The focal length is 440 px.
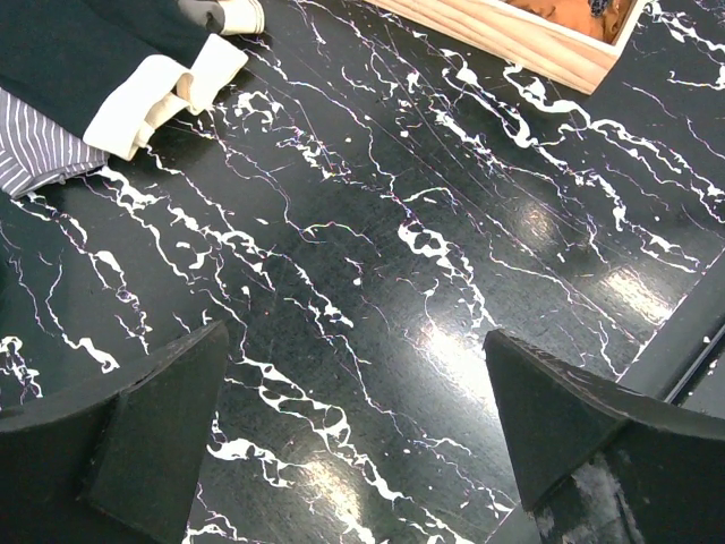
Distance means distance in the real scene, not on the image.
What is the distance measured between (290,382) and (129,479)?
259 millimetres

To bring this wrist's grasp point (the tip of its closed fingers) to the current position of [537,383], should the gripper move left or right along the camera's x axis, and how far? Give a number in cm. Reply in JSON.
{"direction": "right", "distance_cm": 4.4}

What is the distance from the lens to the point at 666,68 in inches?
15.15

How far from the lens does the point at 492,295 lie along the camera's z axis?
347 millimetres

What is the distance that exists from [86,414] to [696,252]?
41.7 cm

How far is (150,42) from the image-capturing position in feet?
1.231

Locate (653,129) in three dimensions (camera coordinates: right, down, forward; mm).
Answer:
(246, -125, 373)

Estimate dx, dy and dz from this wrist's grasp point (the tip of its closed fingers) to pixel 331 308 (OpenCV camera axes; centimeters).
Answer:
(-2.4, 0.7, 20.1)

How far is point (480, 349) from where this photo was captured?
0.339 meters

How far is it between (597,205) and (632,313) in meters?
0.091

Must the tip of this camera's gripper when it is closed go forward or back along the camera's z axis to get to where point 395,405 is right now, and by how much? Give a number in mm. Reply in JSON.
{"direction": "forward", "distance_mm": 183}

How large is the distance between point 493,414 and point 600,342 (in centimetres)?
10.0

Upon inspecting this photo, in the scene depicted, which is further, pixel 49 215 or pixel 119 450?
pixel 49 215

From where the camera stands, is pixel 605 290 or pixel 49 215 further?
pixel 49 215

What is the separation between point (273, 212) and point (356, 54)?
16.7cm

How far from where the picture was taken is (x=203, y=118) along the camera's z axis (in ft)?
1.293

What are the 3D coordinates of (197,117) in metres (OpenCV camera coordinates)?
(-0.150, -0.143, 0.395)

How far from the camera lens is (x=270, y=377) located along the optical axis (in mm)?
341

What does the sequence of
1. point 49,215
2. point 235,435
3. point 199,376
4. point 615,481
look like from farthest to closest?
point 49,215, point 235,435, point 199,376, point 615,481

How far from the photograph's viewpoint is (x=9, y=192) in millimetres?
358

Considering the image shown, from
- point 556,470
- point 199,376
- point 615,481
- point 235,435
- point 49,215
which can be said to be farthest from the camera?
point 49,215

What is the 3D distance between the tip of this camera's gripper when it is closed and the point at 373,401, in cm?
19.9

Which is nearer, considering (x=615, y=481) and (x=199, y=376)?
(x=615, y=481)

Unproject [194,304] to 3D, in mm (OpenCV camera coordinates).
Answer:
(-137, 23, 356)

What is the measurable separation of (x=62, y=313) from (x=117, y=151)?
14.1 cm

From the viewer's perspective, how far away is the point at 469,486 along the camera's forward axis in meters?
0.317

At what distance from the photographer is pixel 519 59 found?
1.262 ft
